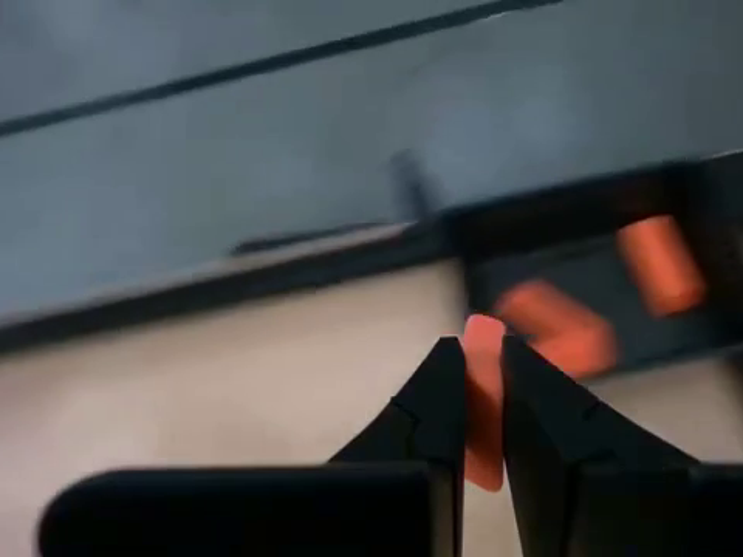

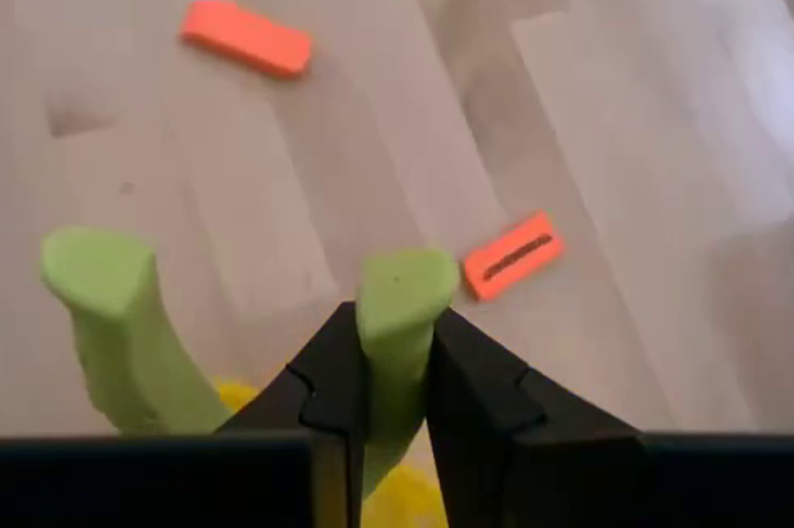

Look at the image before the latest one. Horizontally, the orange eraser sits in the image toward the right.
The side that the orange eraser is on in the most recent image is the left.
